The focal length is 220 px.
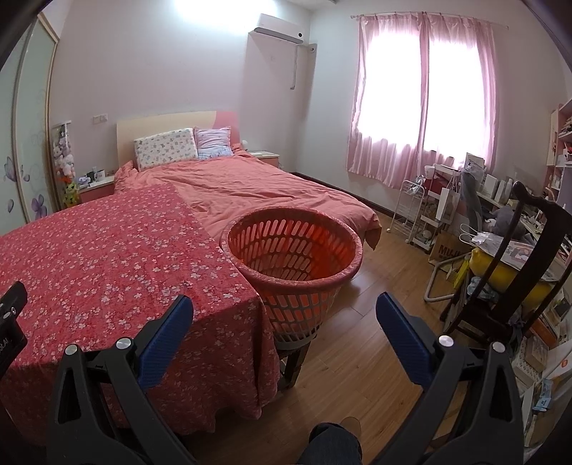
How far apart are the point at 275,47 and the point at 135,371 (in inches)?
134.07

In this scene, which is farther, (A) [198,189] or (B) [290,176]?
(B) [290,176]

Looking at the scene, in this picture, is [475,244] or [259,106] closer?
[475,244]

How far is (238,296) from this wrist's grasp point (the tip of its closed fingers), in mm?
144

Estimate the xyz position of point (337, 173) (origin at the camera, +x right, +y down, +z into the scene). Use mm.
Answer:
(696, -819, 2890)

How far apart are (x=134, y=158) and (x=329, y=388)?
2481mm

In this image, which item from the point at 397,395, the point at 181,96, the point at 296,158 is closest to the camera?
the point at 397,395

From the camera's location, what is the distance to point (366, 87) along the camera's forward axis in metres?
2.10

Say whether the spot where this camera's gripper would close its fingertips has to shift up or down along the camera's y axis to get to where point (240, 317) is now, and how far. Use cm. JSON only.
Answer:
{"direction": "down", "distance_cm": 6.5}

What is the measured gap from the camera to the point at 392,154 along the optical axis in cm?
213.8

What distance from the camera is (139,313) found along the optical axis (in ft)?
0.67

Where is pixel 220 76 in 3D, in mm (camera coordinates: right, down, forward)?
(-790, -1863, 2058)

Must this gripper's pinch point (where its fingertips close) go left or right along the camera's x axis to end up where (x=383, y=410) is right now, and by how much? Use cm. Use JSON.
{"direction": "right", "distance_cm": 38.7}

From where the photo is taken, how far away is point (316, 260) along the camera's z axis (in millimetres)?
545

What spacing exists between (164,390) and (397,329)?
30.4 centimetres

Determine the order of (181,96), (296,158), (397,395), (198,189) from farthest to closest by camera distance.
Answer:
(296,158)
(181,96)
(198,189)
(397,395)

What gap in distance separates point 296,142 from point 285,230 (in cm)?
305.3

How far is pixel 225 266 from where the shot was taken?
302mm

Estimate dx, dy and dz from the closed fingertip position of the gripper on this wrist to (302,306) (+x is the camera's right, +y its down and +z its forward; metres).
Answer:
(0.024, 0.080, 0.207)

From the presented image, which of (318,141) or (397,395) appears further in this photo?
(318,141)

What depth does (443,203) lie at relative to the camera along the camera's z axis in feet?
4.74

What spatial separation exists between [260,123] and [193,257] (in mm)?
2850

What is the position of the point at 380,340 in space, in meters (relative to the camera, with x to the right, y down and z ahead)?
(0.474, 0.538, 0.939)

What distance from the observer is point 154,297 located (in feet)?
0.76

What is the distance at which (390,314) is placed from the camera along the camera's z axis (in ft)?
0.30

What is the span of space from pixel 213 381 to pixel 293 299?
7.91 inches

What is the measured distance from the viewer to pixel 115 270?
257 mm
